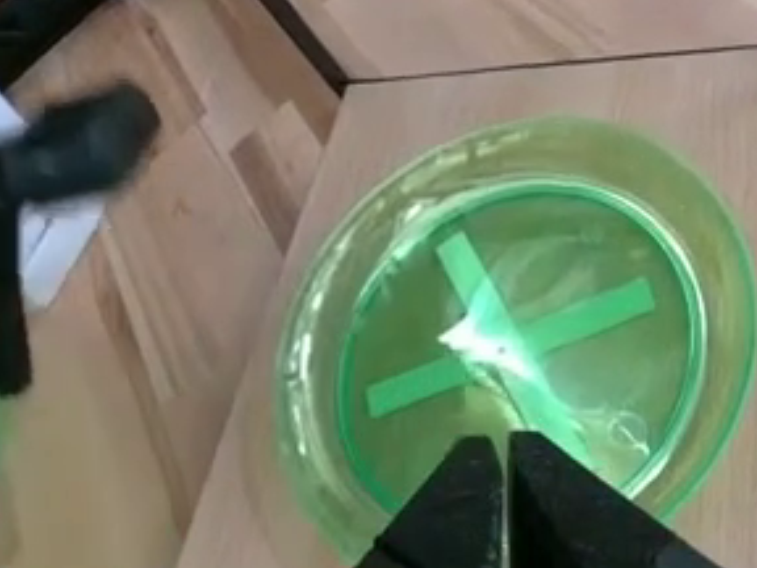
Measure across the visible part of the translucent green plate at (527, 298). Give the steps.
Actual size ≈ 15.5 cm
Edge pixels: (279, 356), (754, 300)
Size in the image = √((754 - 279)² + (356 - 300)²) = 478 px
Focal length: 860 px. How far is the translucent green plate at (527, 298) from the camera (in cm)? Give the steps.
Depth = focal length · actual size / size in the image = 860 · 15.5 / 478 = 27.9 cm
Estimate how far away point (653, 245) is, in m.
0.265
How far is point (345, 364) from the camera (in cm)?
29.3
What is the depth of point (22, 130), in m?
0.259
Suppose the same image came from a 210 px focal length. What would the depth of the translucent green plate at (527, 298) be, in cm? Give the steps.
Depth = focal length · actual size / size in the image = 210 · 15.5 / 478 = 6.8 cm
